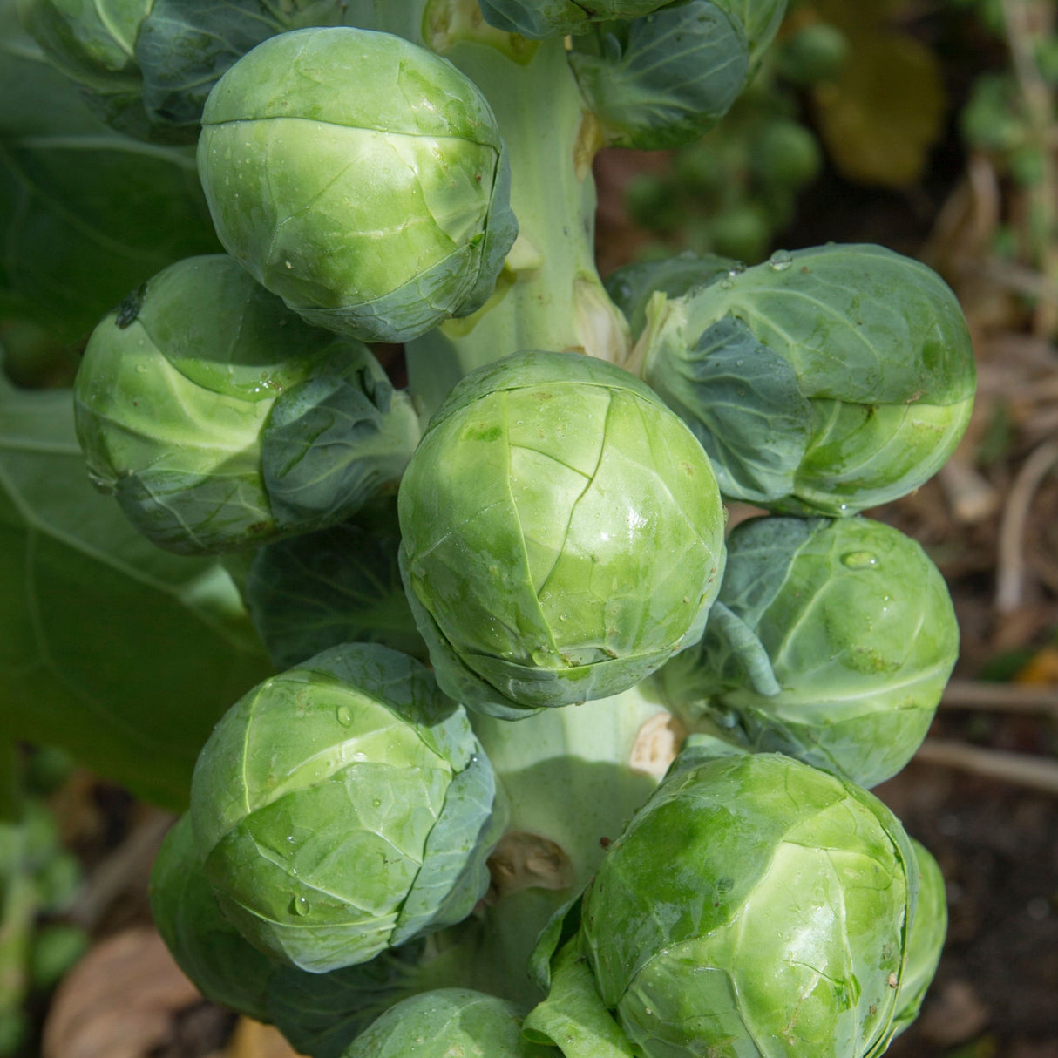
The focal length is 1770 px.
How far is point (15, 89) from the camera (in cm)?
29.3
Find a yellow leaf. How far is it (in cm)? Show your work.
Position in the image: (883, 108)
Edges: (874, 182), (891, 32)
Span in pixels = sqrt((891 - 874)^2 + (182 - 32)^2) = 151 px
Actual span: about 5.2 cm
Depth = focal length * actual span / span in pixels = 1770 * 5.2 / 151 = 61.0 cm
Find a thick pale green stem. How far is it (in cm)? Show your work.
Position in the image: (564, 809)
Edges: (494, 986), (634, 688)
Span in pixels = sqrt((634 - 494)^2 + (986 - 688)^2) = 329 px
Actual span: about 3.9 cm
Depth = focal length * actual span / span in pixels = 1770 * 3.9 / 329 = 21.0 cm
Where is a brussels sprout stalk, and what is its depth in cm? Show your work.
Position in the image: (544, 216)
Edges: (525, 346), (540, 41)
Span in pixels = sqrt((540 - 525)^2 + (346 - 41)^2) = 305 px
Actual span: about 3.6 cm
Depth = focal length * actual span / span in pixels = 1770 * 3.6 / 305 = 20.9 cm
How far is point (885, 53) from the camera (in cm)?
61.6
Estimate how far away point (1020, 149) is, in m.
0.58
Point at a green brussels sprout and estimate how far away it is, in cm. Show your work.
Position in the image: (557, 533)
Edges: (534, 708), (579, 356)
Span in pixels = sqrt((579 - 534)^2 + (708 - 356)^2) = 355 px
Actual span: about 3.5 cm
Depth = focal length * actual span / span in pixels = 1770 * 3.5 / 355 = 17.5 cm
